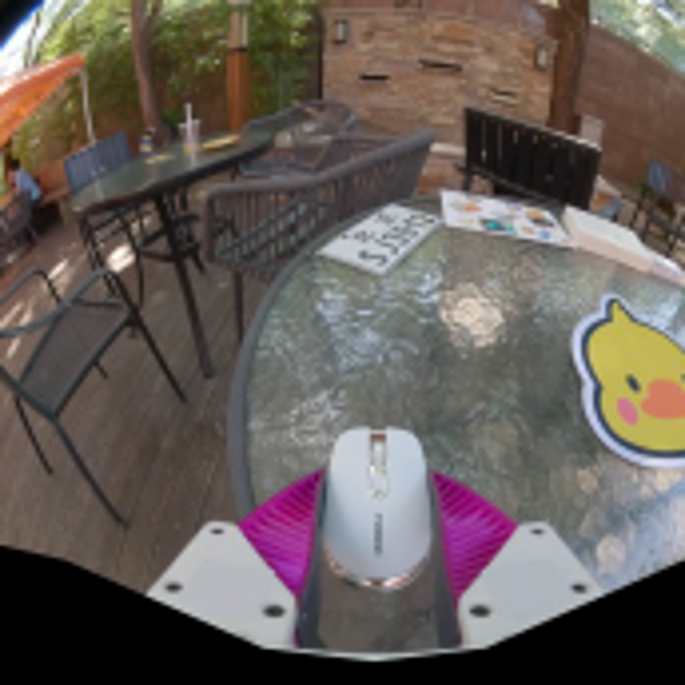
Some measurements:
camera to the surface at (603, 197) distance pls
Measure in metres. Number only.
1.836
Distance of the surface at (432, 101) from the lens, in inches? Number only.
122.8
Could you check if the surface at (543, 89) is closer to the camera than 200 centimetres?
no
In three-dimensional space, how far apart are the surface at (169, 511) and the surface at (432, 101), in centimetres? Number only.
419.2
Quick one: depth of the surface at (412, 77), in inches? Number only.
116.3
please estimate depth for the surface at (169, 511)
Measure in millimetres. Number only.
848
